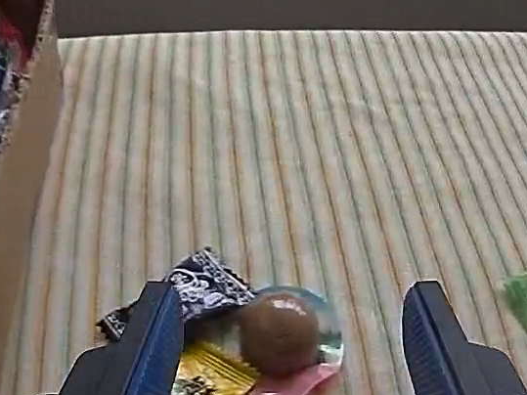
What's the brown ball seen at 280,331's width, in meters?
0.026 meters
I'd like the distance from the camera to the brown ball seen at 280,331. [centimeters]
18.6 centimeters
